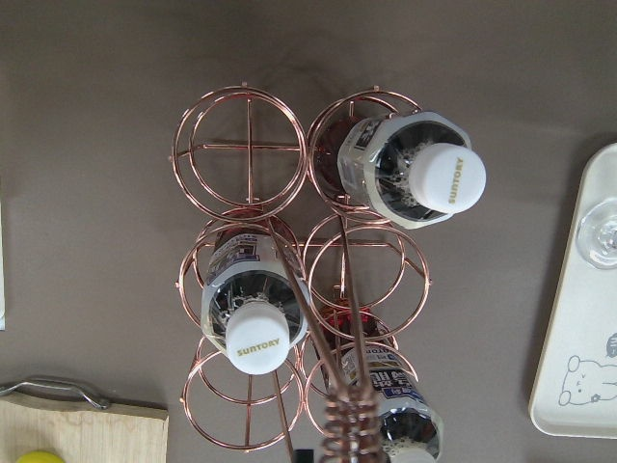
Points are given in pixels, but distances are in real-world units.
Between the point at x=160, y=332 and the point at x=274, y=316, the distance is 27.0 cm.
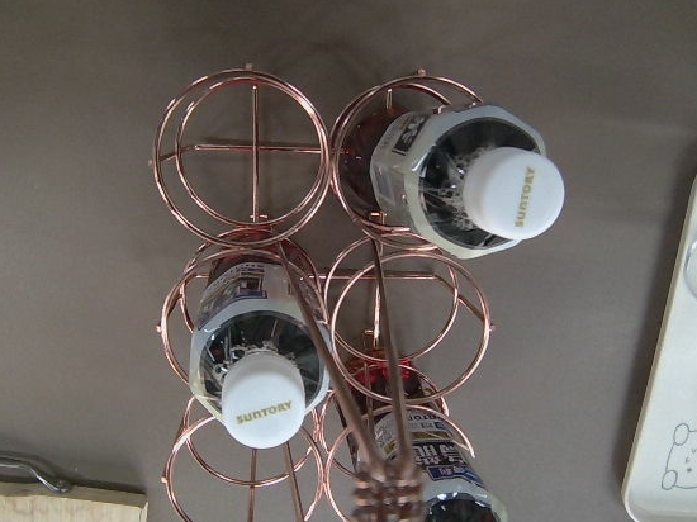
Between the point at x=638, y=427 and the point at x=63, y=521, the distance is 45.2 cm.
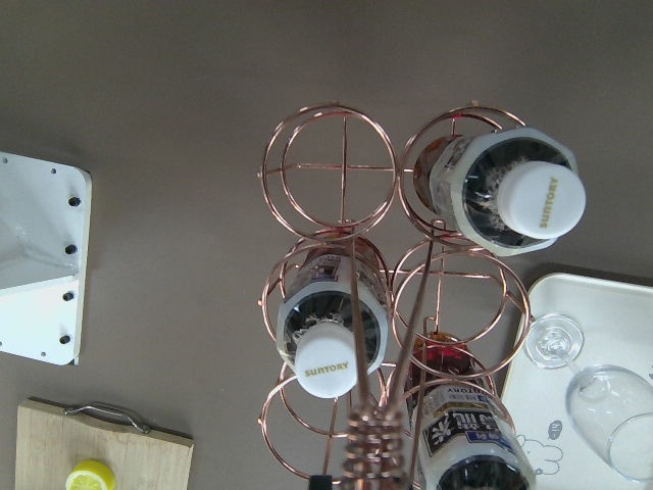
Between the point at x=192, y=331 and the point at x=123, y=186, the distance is 19.4 cm.
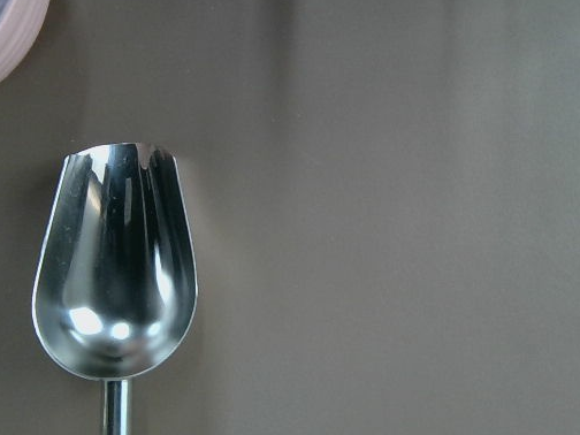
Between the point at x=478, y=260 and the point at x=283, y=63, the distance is 18.7 cm.
